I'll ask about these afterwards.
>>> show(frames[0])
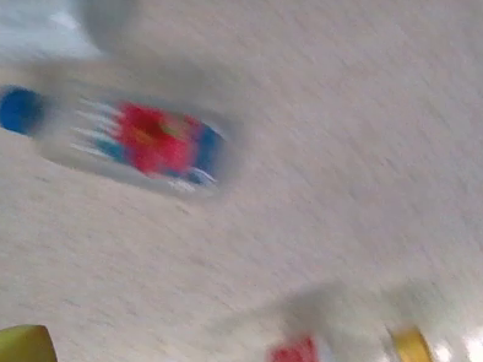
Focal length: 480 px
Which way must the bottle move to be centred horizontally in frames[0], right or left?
right
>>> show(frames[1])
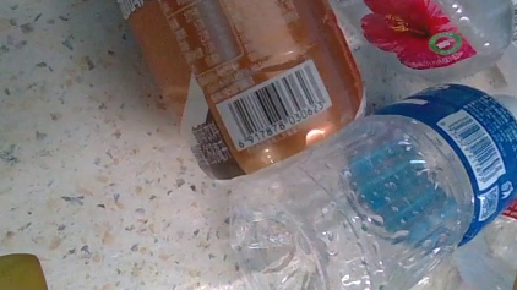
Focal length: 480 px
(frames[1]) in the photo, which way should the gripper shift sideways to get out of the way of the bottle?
left
